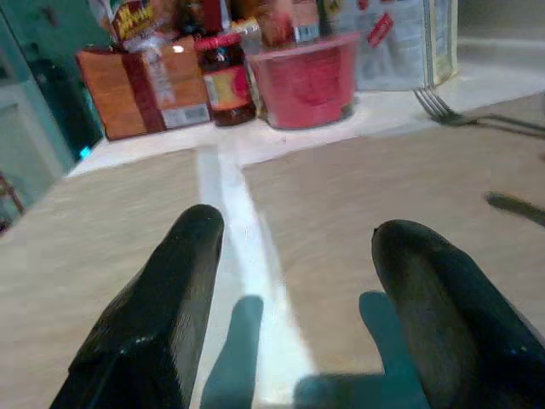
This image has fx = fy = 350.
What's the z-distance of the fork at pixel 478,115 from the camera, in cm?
roughly 31.8 centimetres

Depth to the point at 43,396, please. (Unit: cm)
roughly 13.7 centimetres

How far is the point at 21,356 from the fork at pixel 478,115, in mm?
roughly 379 millimetres

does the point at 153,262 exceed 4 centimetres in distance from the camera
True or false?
true

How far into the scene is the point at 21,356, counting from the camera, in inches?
roughly 6.2 inches

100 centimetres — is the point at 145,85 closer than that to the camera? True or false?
true

